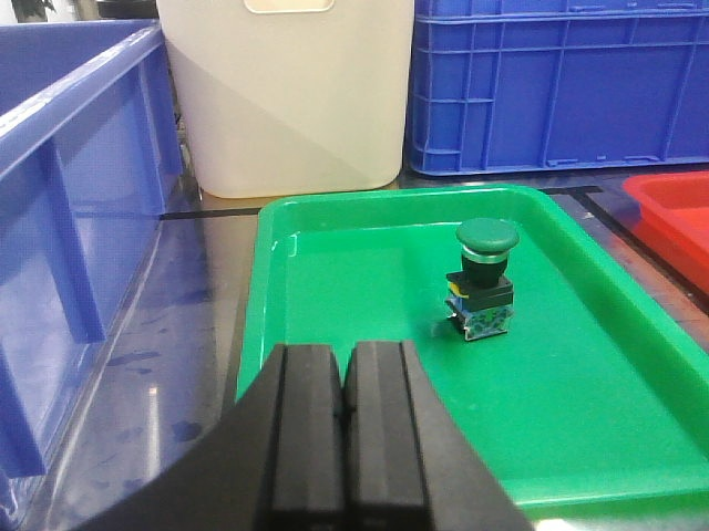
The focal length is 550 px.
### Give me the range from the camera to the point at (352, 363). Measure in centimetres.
10.4 cm.

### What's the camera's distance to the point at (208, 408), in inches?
12.6 in.

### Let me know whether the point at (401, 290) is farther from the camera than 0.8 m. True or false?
False.

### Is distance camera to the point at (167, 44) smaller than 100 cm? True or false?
True.

